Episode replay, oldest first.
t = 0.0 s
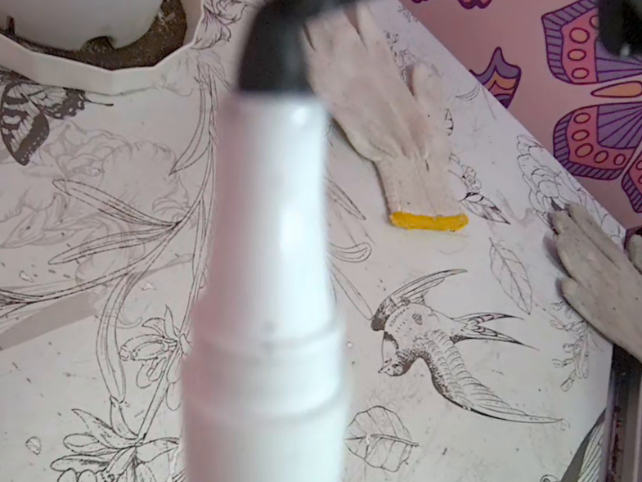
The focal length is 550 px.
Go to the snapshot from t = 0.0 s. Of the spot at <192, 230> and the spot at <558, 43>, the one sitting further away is the spot at <558, 43>.
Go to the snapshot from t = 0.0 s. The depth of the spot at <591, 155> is 61 cm.
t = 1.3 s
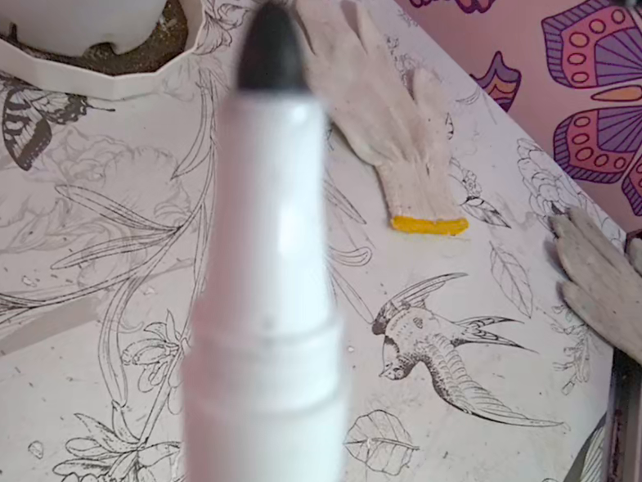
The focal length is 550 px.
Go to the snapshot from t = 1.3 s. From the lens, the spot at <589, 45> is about 57 cm away.
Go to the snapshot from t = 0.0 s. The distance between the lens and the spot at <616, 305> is 49 cm.
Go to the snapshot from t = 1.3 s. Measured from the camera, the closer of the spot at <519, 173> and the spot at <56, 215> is the spot at <56, 215>.
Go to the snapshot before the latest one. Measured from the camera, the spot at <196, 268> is 28 cm away.
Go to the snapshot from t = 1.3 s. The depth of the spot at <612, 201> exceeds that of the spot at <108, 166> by 34 cm.
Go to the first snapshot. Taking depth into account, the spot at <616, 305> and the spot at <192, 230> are 37 cm apart.
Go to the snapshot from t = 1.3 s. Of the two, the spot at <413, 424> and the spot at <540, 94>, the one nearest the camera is the spot at <413, 424>.
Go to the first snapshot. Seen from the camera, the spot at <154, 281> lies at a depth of 26 cm.
